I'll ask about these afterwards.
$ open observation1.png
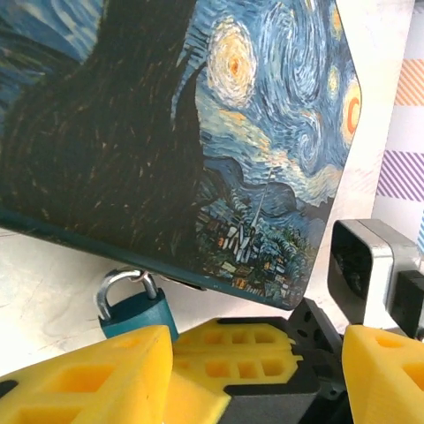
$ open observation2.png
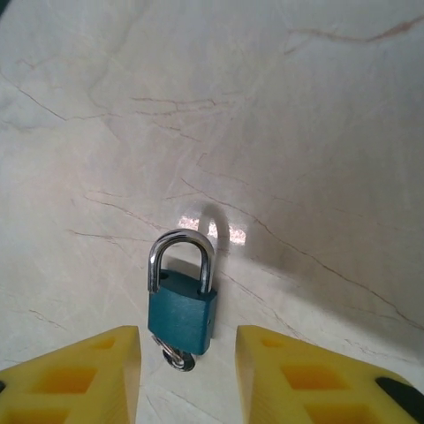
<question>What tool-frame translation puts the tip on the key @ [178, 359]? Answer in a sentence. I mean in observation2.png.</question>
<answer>Expressed in the hand's own frame, the displacement to the key @ [178, 359] is 0.1 inches to the left, 1.4 inches down and 1.0 inches forward.</answer>
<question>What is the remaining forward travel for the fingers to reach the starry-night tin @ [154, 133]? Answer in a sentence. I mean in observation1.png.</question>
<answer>In the gripper's forward direction, the gap from the tips to the starry-night tin @ [154, 133] measures 0.5 inches.</answer>
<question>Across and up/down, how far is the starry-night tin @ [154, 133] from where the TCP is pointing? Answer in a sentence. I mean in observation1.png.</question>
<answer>For the TCP to aim directly at the starry-night tin @ [154, 133], the required in-plane correction is 0.9 inches to the left and 2.1 inches up.</answer>
